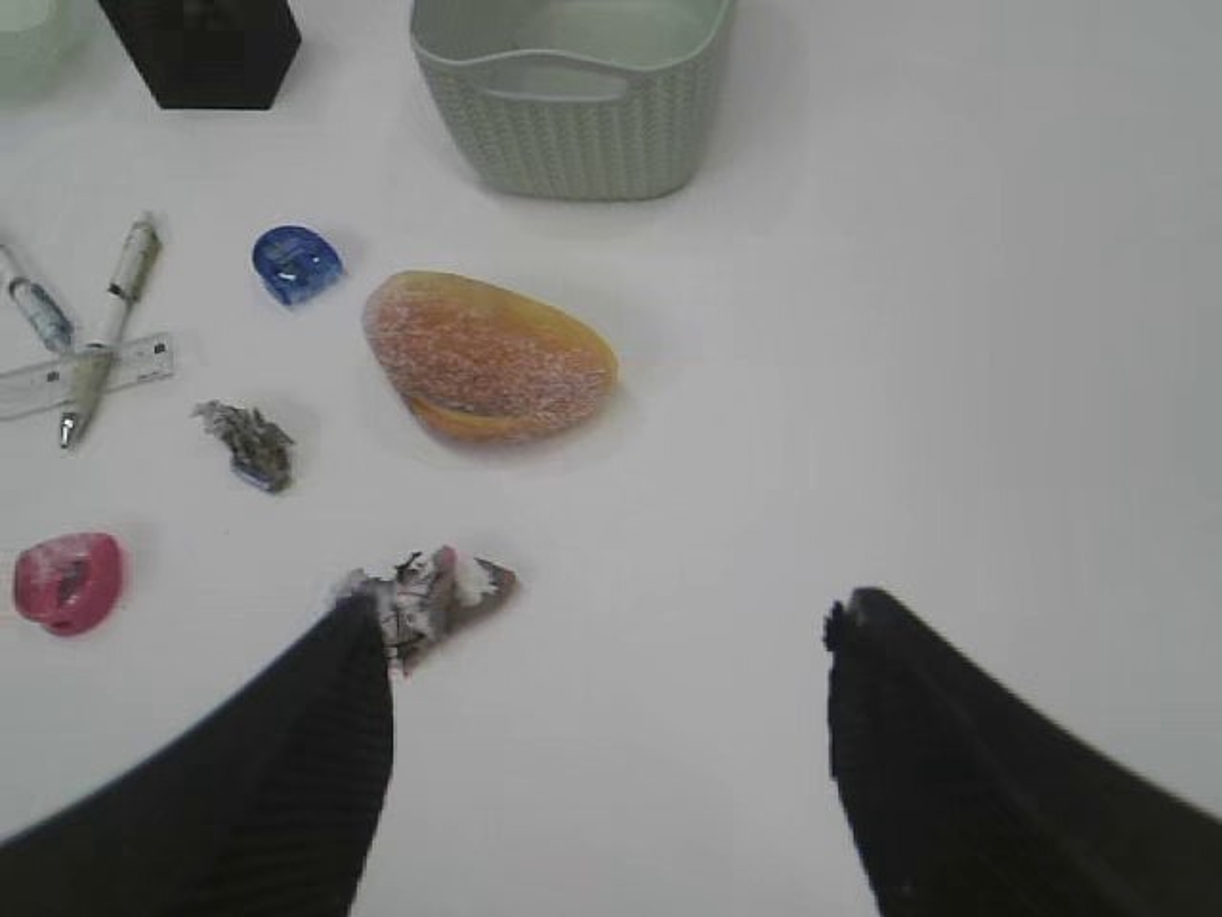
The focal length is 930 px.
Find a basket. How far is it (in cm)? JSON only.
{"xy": [575, 100], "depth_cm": 42.4}
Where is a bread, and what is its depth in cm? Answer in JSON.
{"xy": [489, 363], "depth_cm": 37.5}
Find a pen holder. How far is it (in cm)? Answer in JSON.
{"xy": [201, 52], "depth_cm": 53.7}
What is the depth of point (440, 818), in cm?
33.9
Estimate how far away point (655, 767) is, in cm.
34.2
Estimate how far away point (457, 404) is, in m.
0.388
